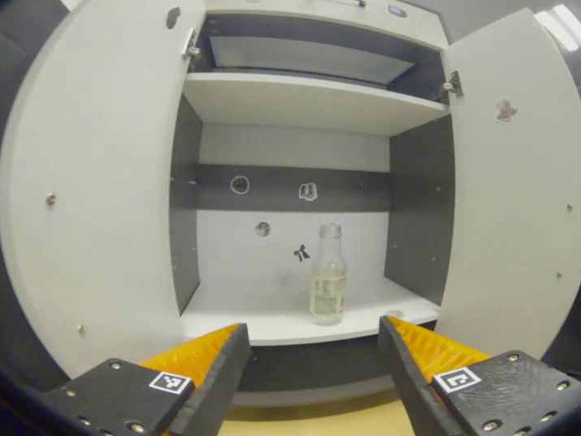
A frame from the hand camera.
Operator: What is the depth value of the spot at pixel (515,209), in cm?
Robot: 27.3
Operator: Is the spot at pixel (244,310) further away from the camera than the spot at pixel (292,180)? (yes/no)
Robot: No.
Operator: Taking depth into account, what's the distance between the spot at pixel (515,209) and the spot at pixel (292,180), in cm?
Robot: 50.4
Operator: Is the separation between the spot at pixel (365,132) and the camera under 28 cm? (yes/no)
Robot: No.
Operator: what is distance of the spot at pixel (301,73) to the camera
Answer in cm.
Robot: 62.2
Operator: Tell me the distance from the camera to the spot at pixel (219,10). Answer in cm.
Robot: 31.9
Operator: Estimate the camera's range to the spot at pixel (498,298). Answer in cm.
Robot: 28.5
